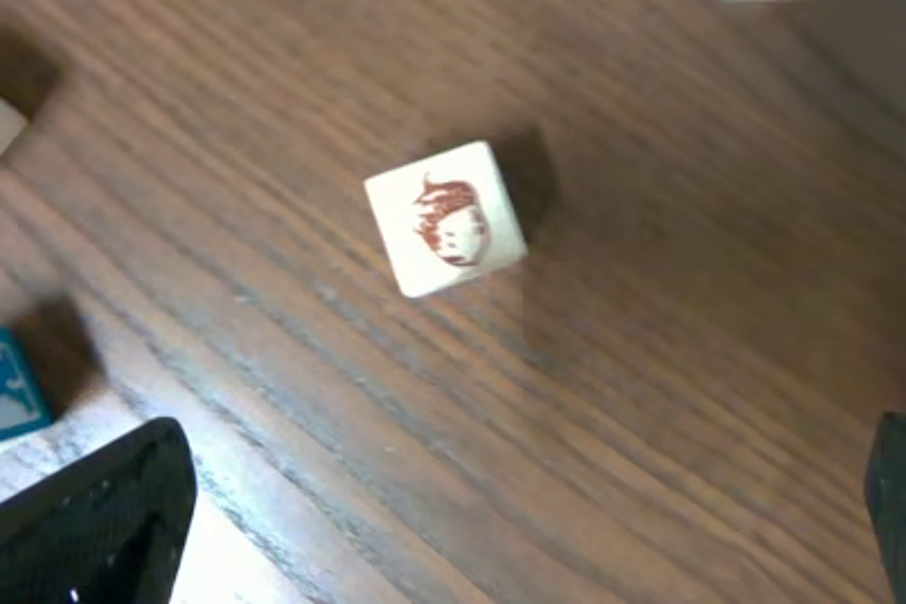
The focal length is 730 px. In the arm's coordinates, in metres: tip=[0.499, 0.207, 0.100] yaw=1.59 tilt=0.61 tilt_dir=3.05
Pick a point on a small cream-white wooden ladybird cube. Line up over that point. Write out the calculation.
Small cream-white wooden ladybird cube: pixel (445, 215)
Spot straight below the gripper: (487, 409)
Error right in the picture ~ -0.012 m
Error up in the picture ~ 0.048 m
Picture right, in the arm's axes = (cos(yaw), sin(yaw)) = (cos(1.59), sin(1.59)) = (-0.019, 1.000)
Picture up, in the arm's axes = (-sin(yaw), cos(yaw)) = (-1.000, -0.019)
Move = error right * picture right + error up * picture up = -0.012 * (-0.019, 1.000) + 0.048 * (-1.000, -0.019) = (-0.048, -0.013) m
New position = tip + move = (0.499, 0.207) + (-0.048, -0.013) = (0.451, 0.194) m
Length of the move = sqrt((-0.048)**2 + (-0.013)**2) = 0.050 m
Lined up before the move (within 0.02 m)? 0.050 >= 0.02, so no
